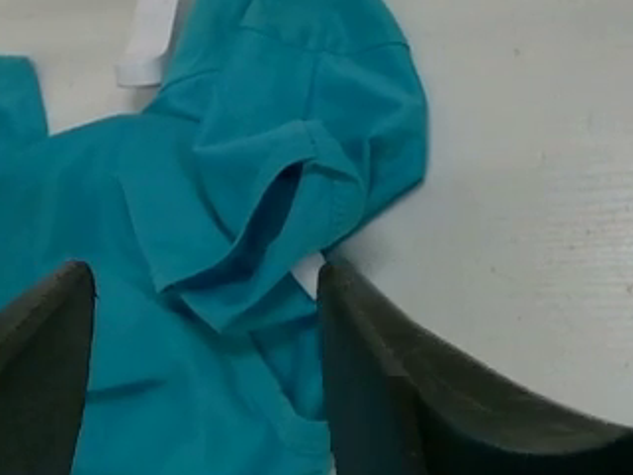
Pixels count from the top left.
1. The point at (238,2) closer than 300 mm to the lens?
No
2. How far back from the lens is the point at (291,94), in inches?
Looking through the camera, the point at (291,94) is about 14.9 in away.
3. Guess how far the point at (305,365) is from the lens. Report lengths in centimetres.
Seen from the camera, the point at (305,365) lies at a depth of 33.4 cm.
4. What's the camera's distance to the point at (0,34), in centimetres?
The camera sees the point at (0,34) at a depth of 52.0 cm.
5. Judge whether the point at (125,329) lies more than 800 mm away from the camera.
No
